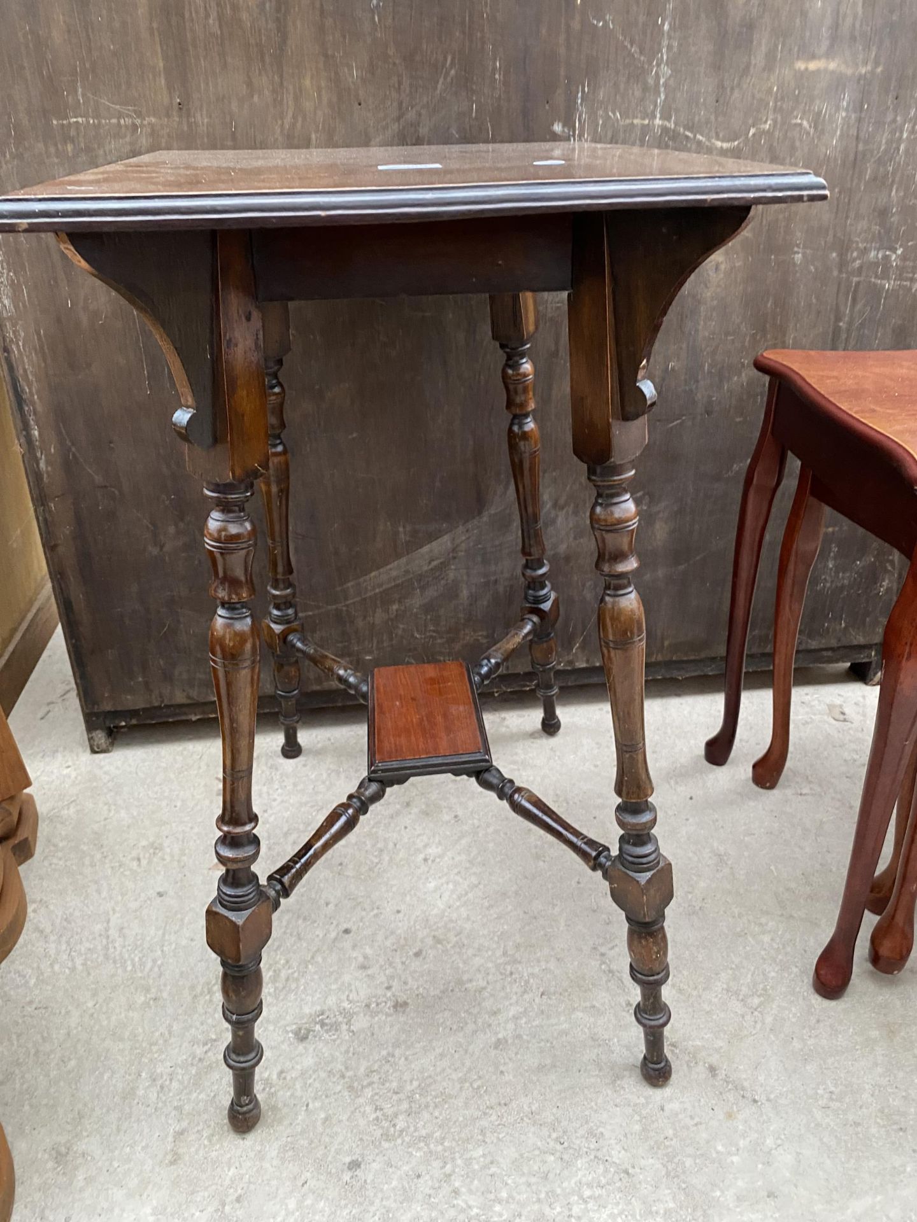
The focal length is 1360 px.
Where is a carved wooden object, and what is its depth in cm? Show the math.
Position in the image: (239, 815)
Endpoints: (229, 483), (244, 1128)
Size in the image = √((244 − 229)² + (1128 − 483)²) = 645 px
True size ≈ 50.8 cm
Depth = focal length × true size / size in the image = 1360 × 50.8 / 645 = 107.1 cm
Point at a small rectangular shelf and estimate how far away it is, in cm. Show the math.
Position in the image: (425, 722)
Endpoints: (369, 695), (489, 754)
Size in the image = √((489 − 369)² + (754 − 695)²) = 134 px
True size ≈ 12.8 cm
Depth = focal length × true size / size in the image = 1360 × 12.8 / 134 = 129.9 cm
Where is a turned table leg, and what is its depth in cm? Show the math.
Position in the image: (611, 452)
Endpoints: (623, 214), (653, 1082)
Size in the image = √((653 − 623)² + (1082 − 214)²) = 869 px
True size ≈ 65.0 cm
Depth = focal length × true size / size in the image = 1360 × 65.0 / 869 = 101.7 cm
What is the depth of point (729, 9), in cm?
134.7
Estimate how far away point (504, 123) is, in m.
1.367
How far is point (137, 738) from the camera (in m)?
1.678
